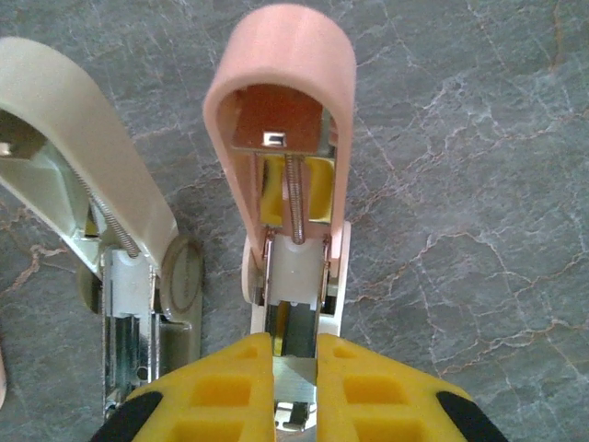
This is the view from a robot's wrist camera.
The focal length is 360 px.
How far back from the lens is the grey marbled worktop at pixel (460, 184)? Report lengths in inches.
4

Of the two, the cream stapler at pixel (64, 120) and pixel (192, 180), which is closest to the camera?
cream stapler at pixel (64, 120)

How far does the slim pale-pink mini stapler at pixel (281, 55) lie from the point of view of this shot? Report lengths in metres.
0.05

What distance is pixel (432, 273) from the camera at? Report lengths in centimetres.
11

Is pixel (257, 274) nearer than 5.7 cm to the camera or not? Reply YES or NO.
NO

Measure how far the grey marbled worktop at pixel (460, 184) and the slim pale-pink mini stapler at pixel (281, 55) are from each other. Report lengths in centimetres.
8

